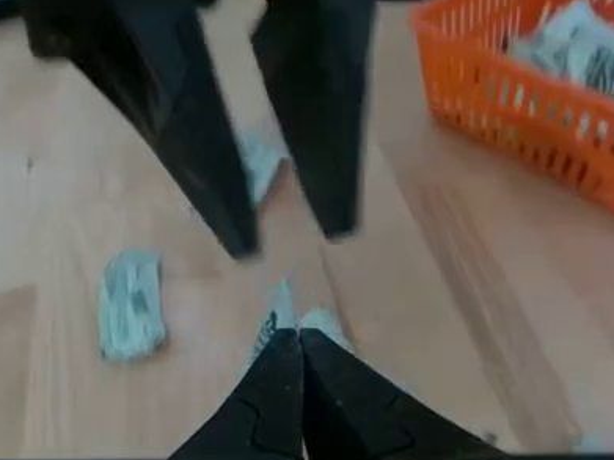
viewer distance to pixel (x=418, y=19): 244 millimetres
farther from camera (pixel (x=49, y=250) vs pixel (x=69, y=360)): Pixel (x=49, y=250)
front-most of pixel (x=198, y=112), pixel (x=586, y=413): Pixel (x=198, y=112)
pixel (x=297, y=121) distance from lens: 129 millimetres
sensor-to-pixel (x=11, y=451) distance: 191 millimetres
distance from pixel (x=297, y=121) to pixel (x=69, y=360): 159 millimetres
